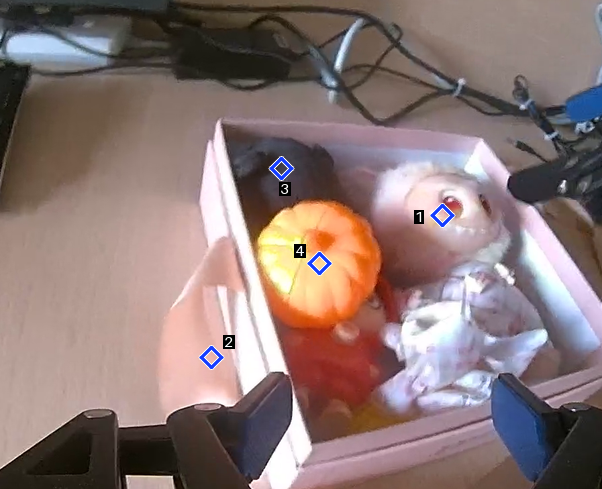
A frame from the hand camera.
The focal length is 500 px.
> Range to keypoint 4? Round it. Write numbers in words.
twenty-one centimetres
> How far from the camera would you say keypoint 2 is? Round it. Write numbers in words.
twenty-five centimetres
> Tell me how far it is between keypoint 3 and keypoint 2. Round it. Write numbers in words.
ten centimetres
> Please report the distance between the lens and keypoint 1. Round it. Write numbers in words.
twenty-seven centimetres
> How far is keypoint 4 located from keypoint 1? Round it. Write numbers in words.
ten centimetres
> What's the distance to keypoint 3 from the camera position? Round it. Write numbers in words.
twenty-six centimetres
